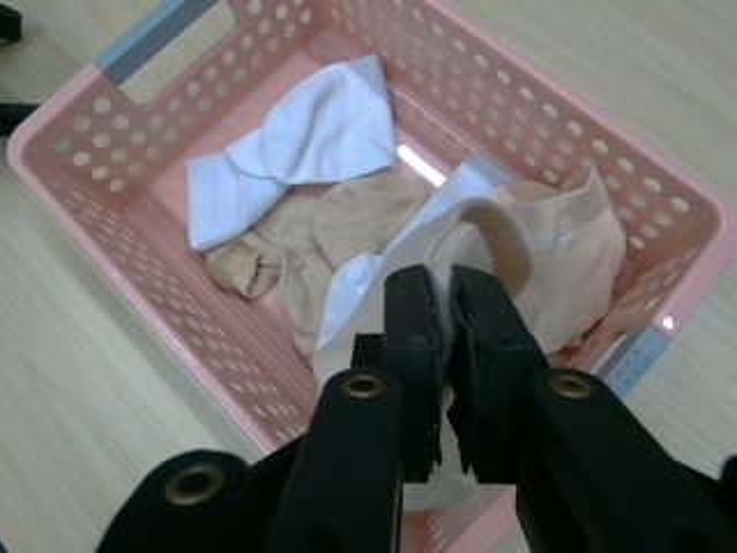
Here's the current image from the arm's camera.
Distance of the peach sock @ (x=565, y=247) from the lens (cm)? -> 23.0 cm.
the depth at the spot at (x=719, y=49) (cm)? -> 31.3 cm.
Could you tell me how far apart the white sock @ (x=312, y=127) and the spot at (x=719, y=49) really are (cm)? -> 27.0 cm.
Say how far the spot at (x=171, y=26) is from the peach sock @ (x=565, y=247). [cm] -> 23.8 cm.
If you measured from the camera, would the spot at (x=662, y=457) or the tan sock @ (x=318, y=236) be closer? -> The spot at (x=662, y=457).
Camera distance of the spot at (x=171, y=26) (cm)? -> 27.6 cm.
please estimate depth for the white sock @ (x=312, y=127)
[cm] -> 31.0 cm.
What distance is the spot at (x=735, y=114) from the camera at (cm)? -> 30.0 cm.
